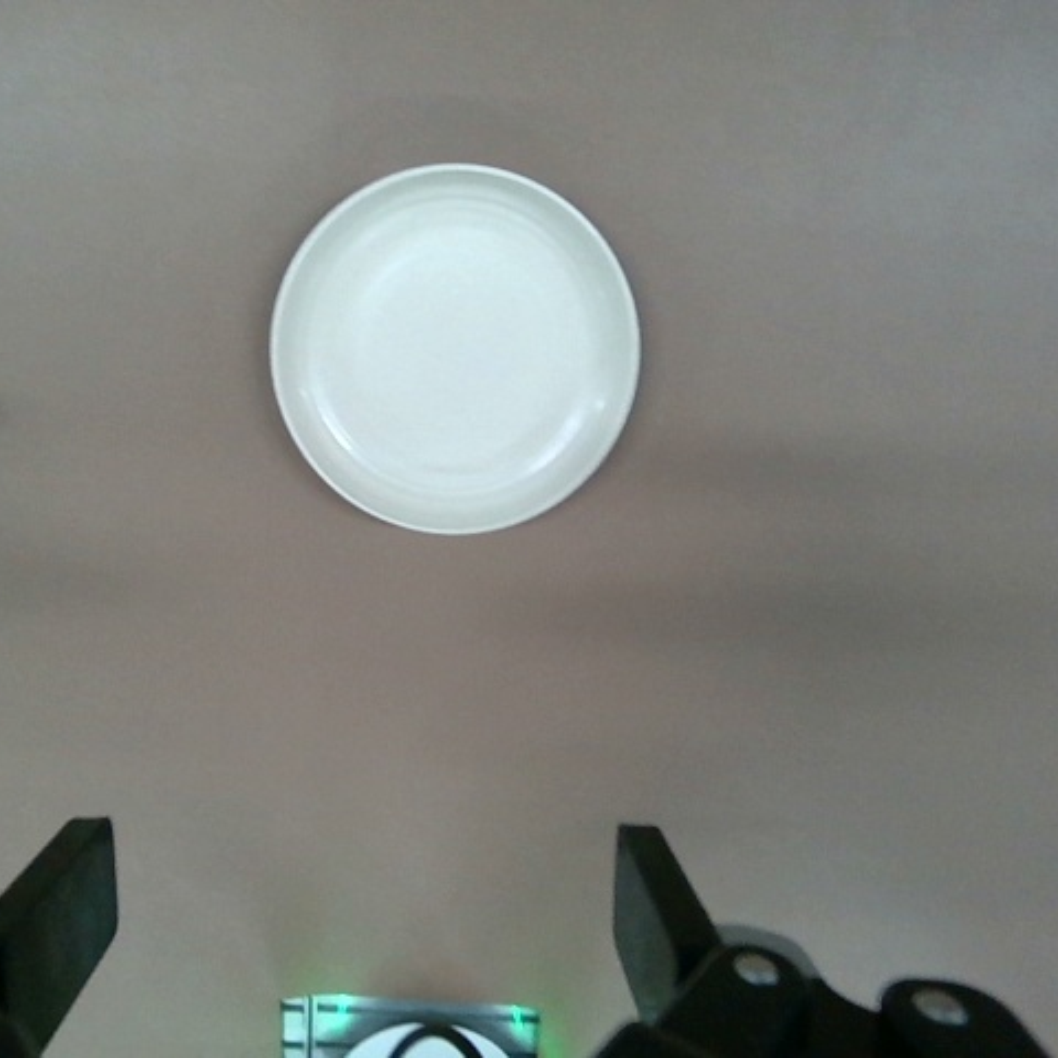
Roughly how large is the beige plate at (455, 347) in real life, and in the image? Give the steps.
Physical span: about 19.9 cm
Edges: (455, 164), (455, 534)
Span in pixels = 534 - 164 = 370 px
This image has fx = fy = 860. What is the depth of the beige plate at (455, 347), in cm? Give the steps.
Distance from the camera = focal length * physical span / span in pixels = 860 * 19.9 / 370 = 46.3 cm
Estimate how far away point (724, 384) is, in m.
0.482
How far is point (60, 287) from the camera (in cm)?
47.4
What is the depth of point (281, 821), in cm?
58.2
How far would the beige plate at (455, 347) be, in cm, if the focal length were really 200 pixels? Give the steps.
Distance from the camera = focal length * physical span / span in pixels = 200 * 19.9 / 370 = 10.8 cm
